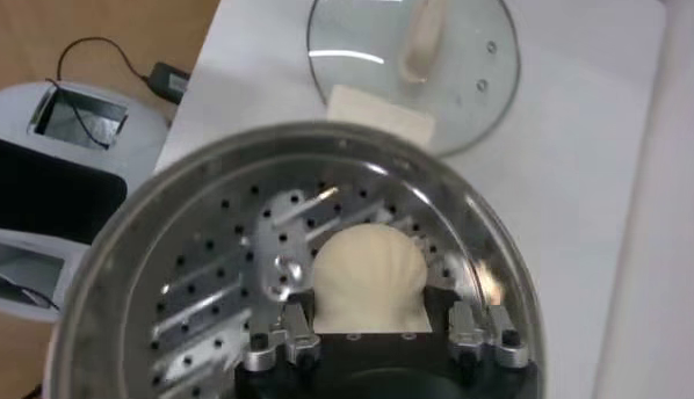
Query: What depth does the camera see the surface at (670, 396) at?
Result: 0.382 m
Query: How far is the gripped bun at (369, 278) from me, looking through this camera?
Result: 0.232 m
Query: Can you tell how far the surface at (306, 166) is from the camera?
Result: 0.278 m
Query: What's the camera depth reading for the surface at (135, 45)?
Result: 1.209 m
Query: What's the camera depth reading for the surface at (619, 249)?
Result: 0.493 m
